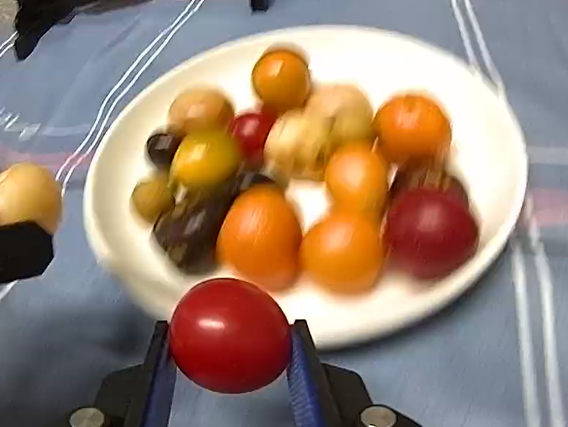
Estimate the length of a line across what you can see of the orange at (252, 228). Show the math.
True size ≈ 3.6 cm
Edges: (227, 214), (298, 253)
Apparent size = √((298 - 227)² + (253 - 214)²) = 81 px
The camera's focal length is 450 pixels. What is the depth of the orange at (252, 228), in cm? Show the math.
Depth = focal length × true size / apparent size = 450 × 3.6 / 81 = 20.0 cm
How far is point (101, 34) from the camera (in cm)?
49.5
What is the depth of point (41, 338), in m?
0.23
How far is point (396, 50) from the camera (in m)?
0.29
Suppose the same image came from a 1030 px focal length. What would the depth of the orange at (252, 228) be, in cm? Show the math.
Depth = focal length × true size / apparent size = 1030 × 3.6 / 81 = 45.8 cm
